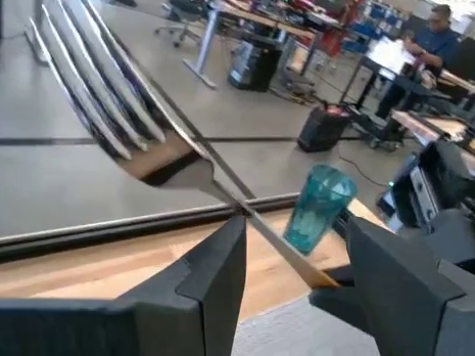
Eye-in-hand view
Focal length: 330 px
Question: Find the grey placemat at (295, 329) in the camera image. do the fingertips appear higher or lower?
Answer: higher

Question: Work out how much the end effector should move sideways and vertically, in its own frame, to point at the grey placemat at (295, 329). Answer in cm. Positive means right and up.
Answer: (3.0, -31.8)

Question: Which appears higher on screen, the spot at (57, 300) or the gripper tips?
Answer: the gripper tips

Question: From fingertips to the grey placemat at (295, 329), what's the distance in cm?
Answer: 42.2

